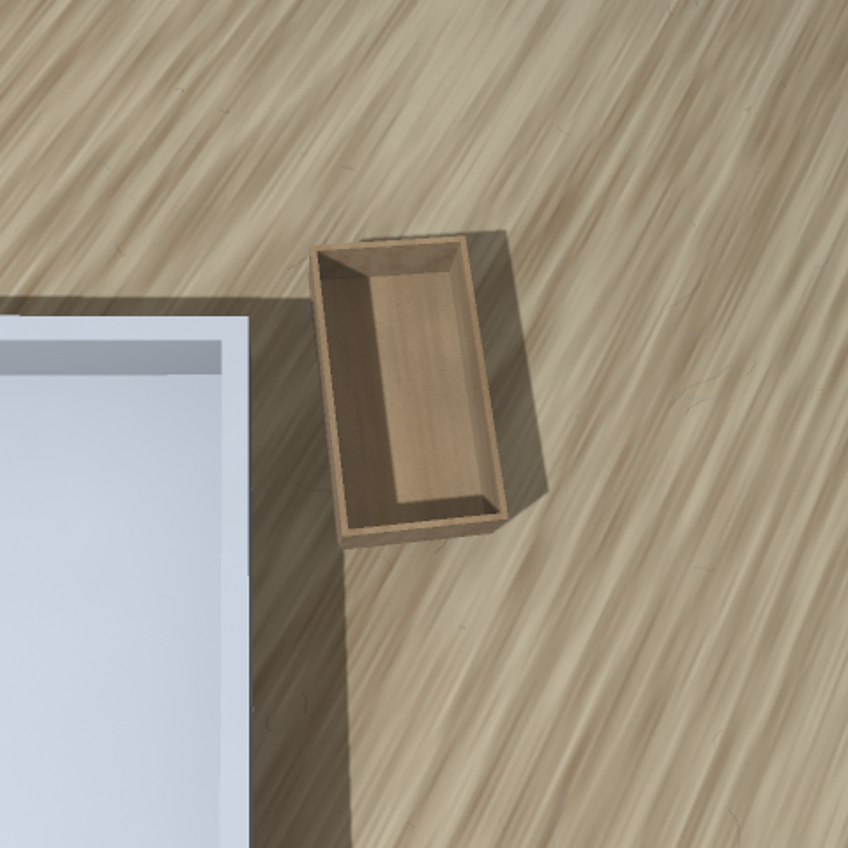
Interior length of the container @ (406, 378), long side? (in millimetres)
71mm
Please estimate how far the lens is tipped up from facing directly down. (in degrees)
18°
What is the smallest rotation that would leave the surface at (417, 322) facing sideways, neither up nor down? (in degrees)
90°
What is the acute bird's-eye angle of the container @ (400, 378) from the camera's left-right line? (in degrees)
83°
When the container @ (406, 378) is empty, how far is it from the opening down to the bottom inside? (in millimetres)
19mm
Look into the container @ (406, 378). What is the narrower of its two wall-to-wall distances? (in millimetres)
37mm
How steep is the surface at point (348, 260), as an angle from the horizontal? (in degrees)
90°
